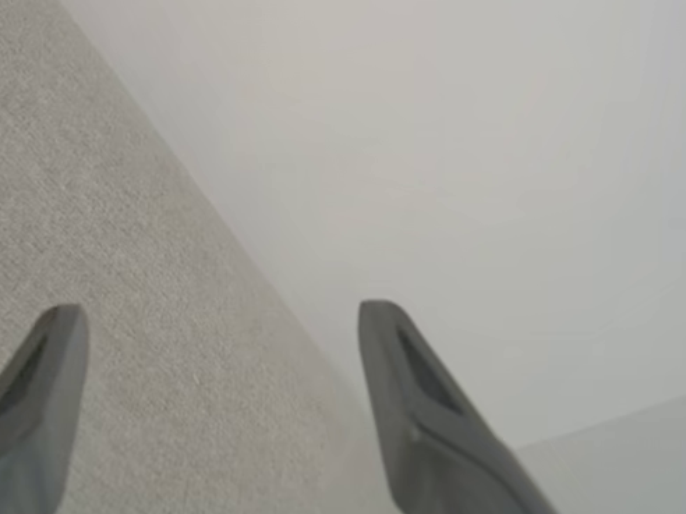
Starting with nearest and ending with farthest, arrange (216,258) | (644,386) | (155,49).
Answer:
1. (216,258)
2. (155,49)
3. (644,386)

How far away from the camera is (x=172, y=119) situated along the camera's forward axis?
557mm

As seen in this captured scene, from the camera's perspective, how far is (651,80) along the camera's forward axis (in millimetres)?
572

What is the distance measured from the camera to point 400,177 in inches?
24.04

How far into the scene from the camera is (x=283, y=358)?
0.395 m

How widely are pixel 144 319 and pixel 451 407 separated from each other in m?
0.207

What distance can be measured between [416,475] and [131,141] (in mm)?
294

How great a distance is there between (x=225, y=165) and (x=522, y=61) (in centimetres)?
25.5

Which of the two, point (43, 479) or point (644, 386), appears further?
point (644, 386)

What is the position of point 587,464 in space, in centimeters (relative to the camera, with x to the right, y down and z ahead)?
(28.3, 24.4, 87.4)

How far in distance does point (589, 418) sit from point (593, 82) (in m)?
0.409

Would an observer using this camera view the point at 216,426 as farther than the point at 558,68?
No

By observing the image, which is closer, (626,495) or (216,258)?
(216,258)

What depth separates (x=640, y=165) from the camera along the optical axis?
621mm

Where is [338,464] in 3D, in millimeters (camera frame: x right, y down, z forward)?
(-4, 117, 400)

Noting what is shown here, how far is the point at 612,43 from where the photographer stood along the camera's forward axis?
550mm

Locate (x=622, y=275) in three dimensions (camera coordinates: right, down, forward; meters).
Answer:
(0.259, 0.016, 0.693)

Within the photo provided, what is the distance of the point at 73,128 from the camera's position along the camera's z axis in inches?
11.38

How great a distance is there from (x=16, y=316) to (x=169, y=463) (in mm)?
81

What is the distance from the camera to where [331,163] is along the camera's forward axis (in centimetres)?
59.6

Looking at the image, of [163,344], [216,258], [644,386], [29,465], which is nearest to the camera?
[29,465]

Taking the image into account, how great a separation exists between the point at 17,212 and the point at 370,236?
0.441m

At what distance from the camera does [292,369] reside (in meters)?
0.400
